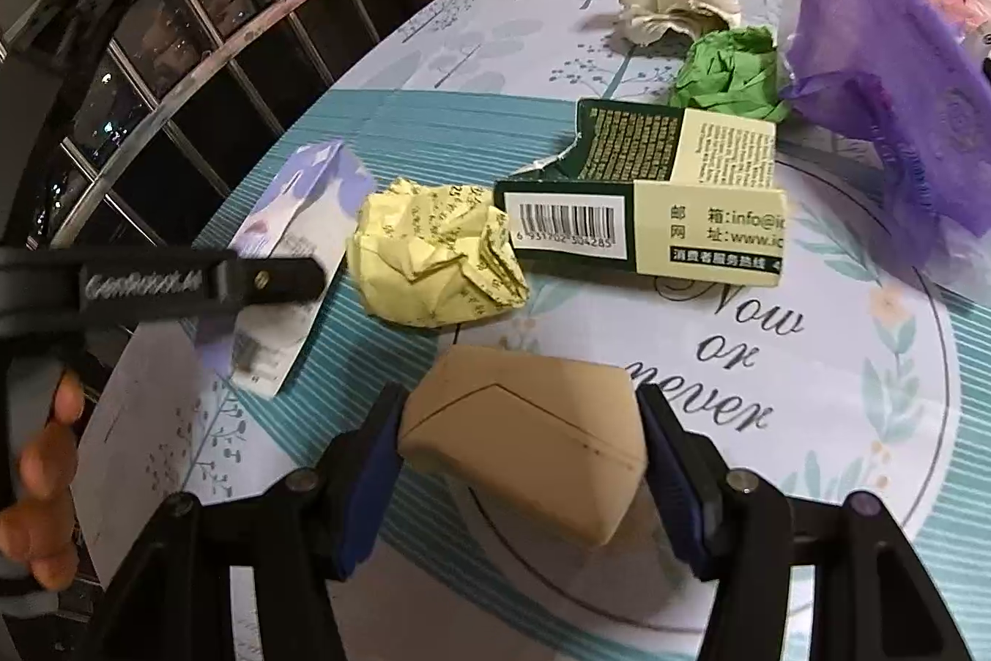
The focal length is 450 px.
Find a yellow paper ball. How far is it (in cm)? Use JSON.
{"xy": [439, 261], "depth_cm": 13.9}
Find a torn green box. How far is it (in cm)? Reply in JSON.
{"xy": [666, 203], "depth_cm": 11.6}
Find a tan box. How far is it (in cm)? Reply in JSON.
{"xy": [527, 452], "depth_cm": 9.5}
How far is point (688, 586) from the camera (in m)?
0.099
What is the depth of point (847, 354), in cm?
12.1
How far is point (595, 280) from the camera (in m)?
0.167
